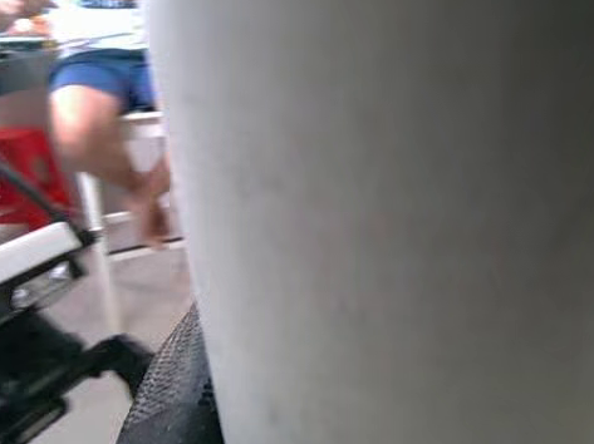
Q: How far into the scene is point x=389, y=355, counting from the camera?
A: 52 millimetres.
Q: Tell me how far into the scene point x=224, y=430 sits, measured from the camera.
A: 66 millimetres.
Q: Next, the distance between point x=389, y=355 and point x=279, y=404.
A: 16 millimetres.
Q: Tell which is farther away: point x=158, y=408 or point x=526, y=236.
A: Point x=158, y=408.
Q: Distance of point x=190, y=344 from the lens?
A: 71 millimetres.
